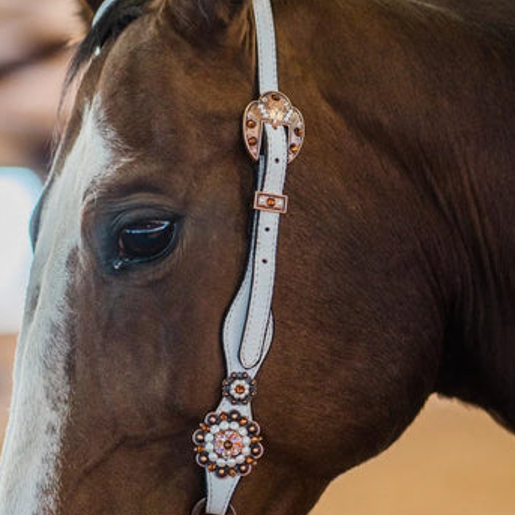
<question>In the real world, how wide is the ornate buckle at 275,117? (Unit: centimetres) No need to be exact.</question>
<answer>Looks like 4 centimetres.</answer>
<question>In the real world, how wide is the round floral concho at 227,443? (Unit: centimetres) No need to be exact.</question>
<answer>Looks like 5 centimetres.</answer>
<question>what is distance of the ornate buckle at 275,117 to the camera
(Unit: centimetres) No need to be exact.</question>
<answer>That's 92 centimetres.</answer>
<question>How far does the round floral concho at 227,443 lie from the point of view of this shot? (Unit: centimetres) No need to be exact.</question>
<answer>Around 90 centimetres.</answer>
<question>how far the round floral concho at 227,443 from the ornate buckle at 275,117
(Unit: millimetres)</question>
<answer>They're about 222 millimetres apart.</answer>
